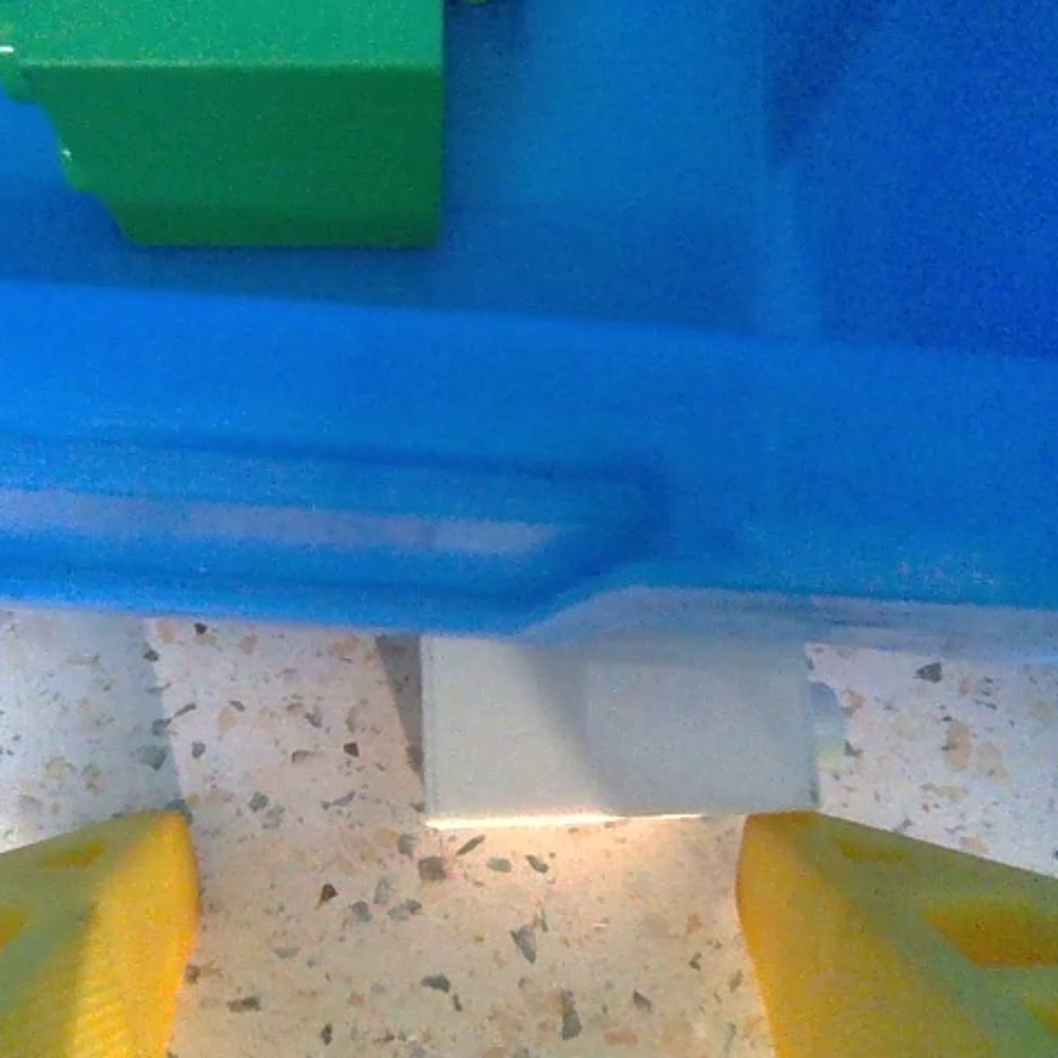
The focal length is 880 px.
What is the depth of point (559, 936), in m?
0.095
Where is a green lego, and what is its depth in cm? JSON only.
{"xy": [228, 114], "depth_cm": 8.4}
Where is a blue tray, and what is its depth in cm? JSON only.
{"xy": [777, 322], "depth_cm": 10.3}
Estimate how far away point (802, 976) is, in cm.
7.8
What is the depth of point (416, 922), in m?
0.095
